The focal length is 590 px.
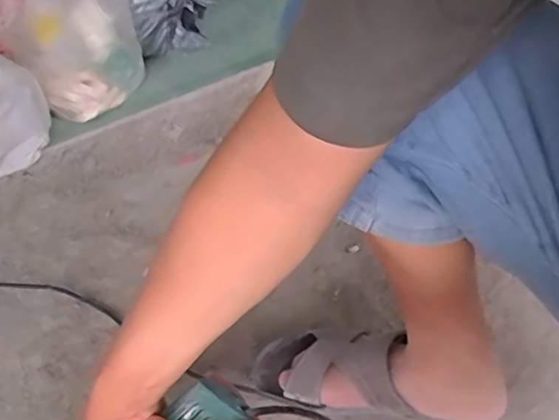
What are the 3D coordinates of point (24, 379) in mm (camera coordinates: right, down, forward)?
(-315, 208, 676)

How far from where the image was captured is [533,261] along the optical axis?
0.418m

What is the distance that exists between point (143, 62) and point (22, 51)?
19.7 cm

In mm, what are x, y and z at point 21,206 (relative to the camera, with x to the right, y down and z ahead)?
(-417, -7, 912)

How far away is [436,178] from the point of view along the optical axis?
1.402 ft

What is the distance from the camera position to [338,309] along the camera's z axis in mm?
764

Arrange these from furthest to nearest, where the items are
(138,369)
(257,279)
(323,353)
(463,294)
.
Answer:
(323,353) → (463,294) → (138,369) → (257,279)

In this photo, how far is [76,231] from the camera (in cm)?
87.5

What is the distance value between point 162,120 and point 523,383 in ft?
2.224

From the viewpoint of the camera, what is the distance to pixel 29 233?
0.861m

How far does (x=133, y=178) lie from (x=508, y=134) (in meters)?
0.687

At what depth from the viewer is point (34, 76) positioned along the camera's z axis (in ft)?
2.942

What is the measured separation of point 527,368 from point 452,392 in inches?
7.02

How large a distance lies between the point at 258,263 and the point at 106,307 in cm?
44.5

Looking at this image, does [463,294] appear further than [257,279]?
Yes

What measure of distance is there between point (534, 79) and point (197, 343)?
0.921ft

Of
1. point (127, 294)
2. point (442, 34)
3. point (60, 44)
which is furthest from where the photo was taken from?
point (60, 44)

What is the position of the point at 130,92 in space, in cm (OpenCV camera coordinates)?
(-25.3, -19.6, 99.1)

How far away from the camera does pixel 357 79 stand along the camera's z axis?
29.5 centimetres

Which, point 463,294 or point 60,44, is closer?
point 463,294

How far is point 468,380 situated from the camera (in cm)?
57.2

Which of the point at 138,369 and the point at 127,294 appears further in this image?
the point at 127,294

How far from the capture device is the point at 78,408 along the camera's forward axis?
0.650 meters
